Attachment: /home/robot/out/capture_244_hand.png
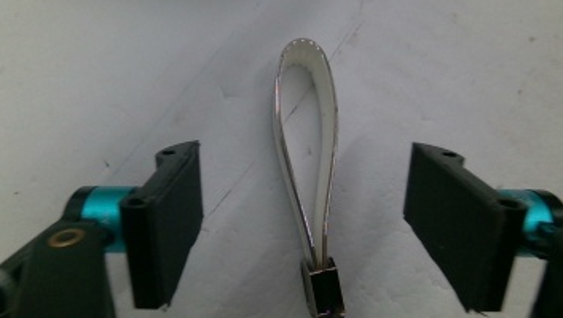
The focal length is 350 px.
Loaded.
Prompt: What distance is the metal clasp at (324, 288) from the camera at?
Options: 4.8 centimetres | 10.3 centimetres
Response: 10.3 centimetres

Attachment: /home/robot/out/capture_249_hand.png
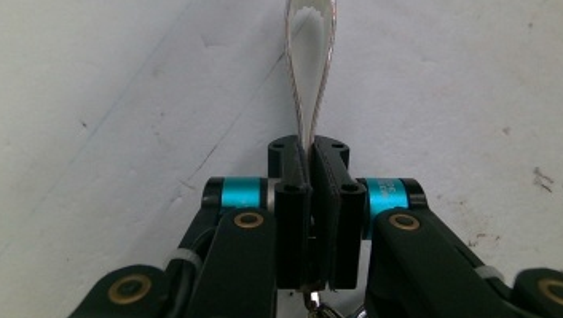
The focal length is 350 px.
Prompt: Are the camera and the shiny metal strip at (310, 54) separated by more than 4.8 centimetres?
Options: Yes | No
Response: Yes

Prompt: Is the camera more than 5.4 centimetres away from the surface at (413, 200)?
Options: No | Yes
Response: Yes

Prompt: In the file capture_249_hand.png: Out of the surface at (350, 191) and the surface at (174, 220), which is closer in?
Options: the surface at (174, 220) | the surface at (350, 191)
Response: the surface at (350, 191)

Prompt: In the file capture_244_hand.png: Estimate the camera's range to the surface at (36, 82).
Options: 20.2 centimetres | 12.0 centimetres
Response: 12.0 centimetres

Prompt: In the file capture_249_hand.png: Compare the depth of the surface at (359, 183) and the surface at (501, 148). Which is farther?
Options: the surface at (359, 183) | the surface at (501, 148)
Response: the surface at (501, 148)

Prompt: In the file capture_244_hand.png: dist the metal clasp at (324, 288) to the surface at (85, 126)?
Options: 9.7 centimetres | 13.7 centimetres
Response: 9.7 centimetres

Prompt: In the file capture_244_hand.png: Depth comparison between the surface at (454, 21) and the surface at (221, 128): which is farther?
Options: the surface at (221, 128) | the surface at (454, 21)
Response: the surface at (454, 21)

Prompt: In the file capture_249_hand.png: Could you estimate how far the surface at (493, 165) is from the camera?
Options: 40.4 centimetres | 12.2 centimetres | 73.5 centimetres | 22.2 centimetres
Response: 12.2 centimetres

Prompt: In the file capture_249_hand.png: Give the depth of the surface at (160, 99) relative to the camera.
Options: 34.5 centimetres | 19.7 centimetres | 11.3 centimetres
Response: 11.3 centimetres

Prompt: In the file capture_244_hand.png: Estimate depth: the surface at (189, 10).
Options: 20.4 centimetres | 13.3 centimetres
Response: 13.3 centimetres

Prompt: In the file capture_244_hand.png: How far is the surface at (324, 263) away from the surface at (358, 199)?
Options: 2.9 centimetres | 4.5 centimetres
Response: 2.9 centimetres

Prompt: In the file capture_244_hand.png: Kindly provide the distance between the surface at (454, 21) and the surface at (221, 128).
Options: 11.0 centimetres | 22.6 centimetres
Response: 11.0 centimetres

